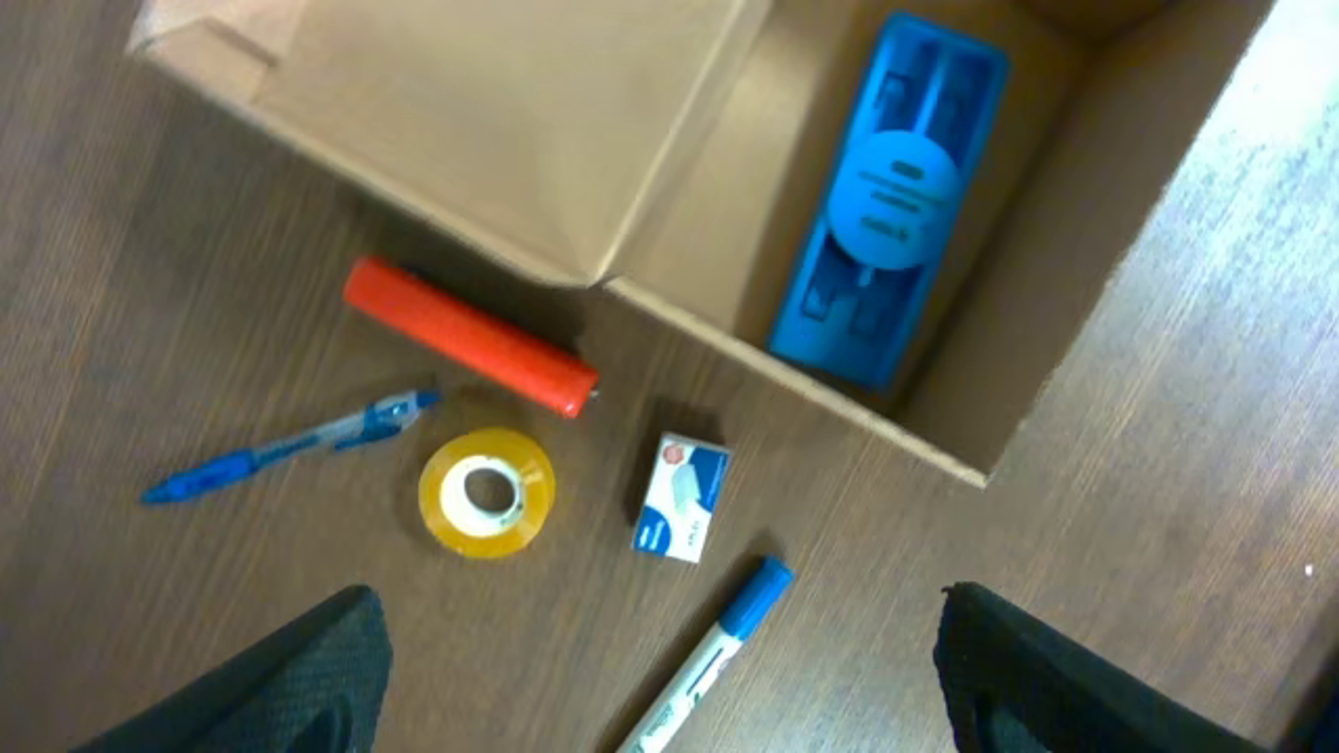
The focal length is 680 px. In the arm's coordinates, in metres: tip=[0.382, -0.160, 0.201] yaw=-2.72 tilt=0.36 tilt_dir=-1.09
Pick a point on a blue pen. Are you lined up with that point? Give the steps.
Blue pen: pixel (293, 444)
Where the gripper would land: (679, 406)
Offset right in the image ≈ -0.170 m
Offset up in the image ≈ -0.018 m
Image right, in the arm's axes = (cos(yaw), sin(yaw)) = (cos(-2.72), sin(-2.72)) = (-0.912, -0.409)
Image up, in the arm's axes = (-sin(yaw), cos(yaw)) = (0.409, -0.912)
Move = offset right × image right + offset up × image up = -0.170 × (-0.912, -0.409) + (-0.018) × (0.409, -0.912) = (0.148, 0.086) m
New position = tip + move = (0.382, -0.160) + (0.148, 0.086) = (0.530, -0.074) m
Length of the move = √(0.148² + 0.086²) = 0.171 m
Lined up (within 0.02 m)? 0.171 ≥ 0.02, so no
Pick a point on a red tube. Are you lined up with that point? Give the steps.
Red tube: pixel (471, 333)
Where the gripper would land: (679, 406)
Offset right in the image ≈ -0.082 m
Offset up in the image ≈ 0.033 m
Image right, in the arm's axes = (cos(yaw), sin(yaw)) = (cos(-2.72), sin(-2.72)) = (-0.912, -0.409)
Image up, in the arm's axes = (-sin(yaw), cos(yaw)) = (0.409, -0.912)
Move = offset right × image right + offset up × image up = -0.082 × (-0.912, -0.409) + 0.033 × (0.409, -0.912) = (0.088, 0.003) m
New position = tip + move = (0.382, -0.160) + (0.088, 0.003) = (0.470, -0.157) m
Length of the move = √(0.088² + 0.003²) = 0.088 m
Lined up (within 0.02 m)? 0.088 ≥ 0.02, so no
